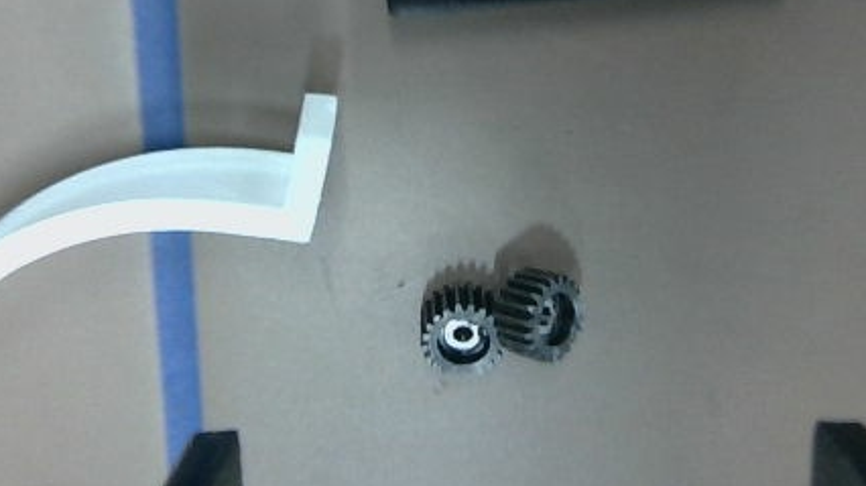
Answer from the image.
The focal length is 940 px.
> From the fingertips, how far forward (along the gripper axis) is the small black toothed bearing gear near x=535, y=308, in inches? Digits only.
2.6
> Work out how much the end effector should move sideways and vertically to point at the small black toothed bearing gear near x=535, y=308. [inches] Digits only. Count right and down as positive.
[0.3, -0.1]
